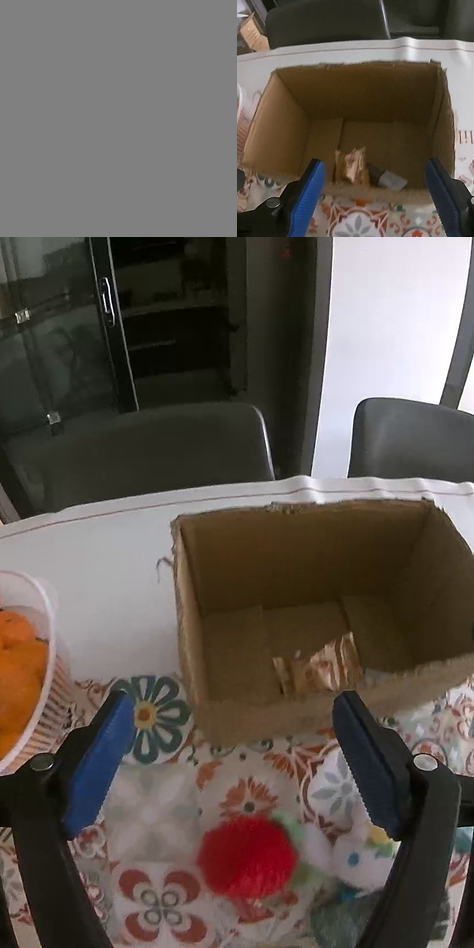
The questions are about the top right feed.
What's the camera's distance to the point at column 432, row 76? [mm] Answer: 236 mm
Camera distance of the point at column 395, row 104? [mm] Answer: 303 mm
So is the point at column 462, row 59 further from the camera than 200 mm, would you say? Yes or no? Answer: Yes
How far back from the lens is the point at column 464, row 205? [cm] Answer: 7 cm
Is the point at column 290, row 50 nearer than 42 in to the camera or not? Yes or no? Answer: Yes
